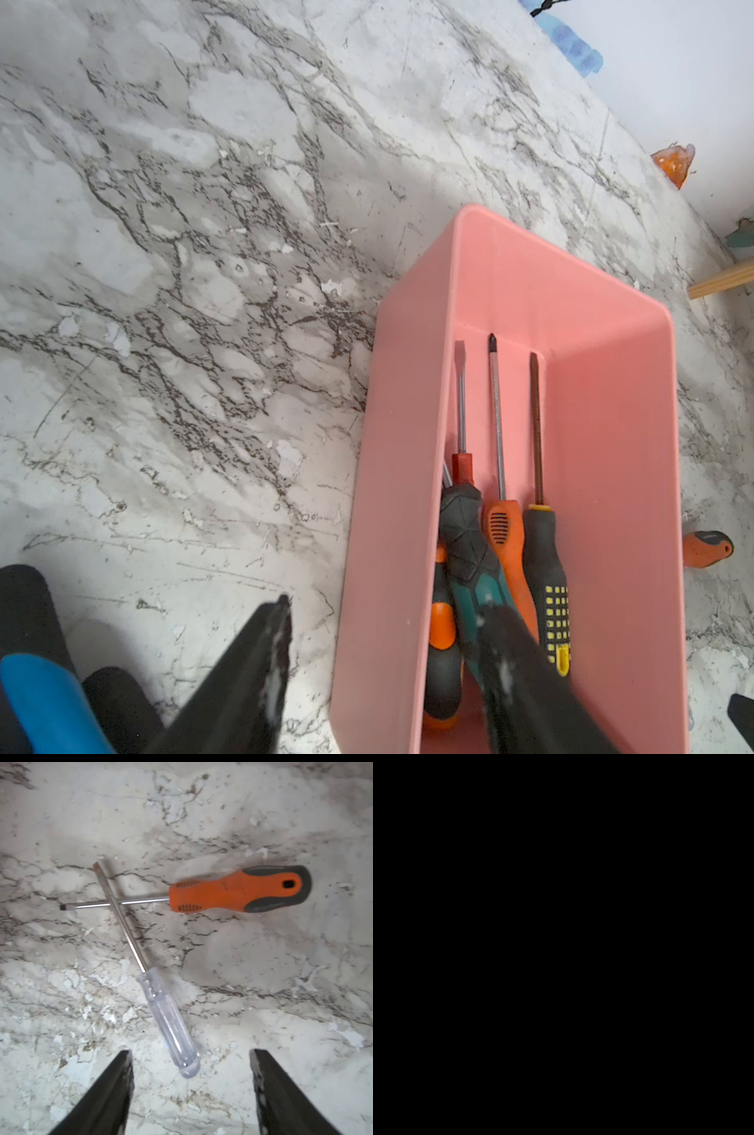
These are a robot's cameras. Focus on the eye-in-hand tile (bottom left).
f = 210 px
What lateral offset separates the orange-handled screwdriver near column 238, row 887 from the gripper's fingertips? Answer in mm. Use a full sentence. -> Compared with the fingertips, the orange-handled screwdriver near column 238, row 887 sits off to the side by 28 millimetres to the right.
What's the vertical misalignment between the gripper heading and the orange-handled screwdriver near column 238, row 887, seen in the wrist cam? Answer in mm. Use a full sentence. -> Aligning the fingers with the orange-handled screwdriver near column 238, row 887, as seen in the wrist camera, takes a vertical move of 60 millimetres up.
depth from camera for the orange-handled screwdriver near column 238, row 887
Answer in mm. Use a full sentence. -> The z-distance from the camera to the orange-handled screwdriver near column 238, row 887 is 120 millimetres.
